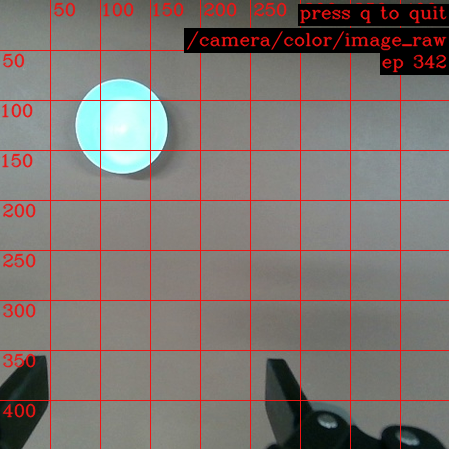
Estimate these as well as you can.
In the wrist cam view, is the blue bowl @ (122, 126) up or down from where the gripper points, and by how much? In the tool frame, the up-or-down offset from the tool line to the blue bowl @ (122, 126) is 16.5 centimeters up.
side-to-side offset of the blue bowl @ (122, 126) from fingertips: The left/right displacement of the blue bowl @ (122, 126) relative to the tool tip is 7.3 centimeters to the left.
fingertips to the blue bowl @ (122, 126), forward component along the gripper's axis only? Projected onto the approach axis, the distance from the fingertips to the blue bowl @ (122, 126) comes to 37.6 centimeters.
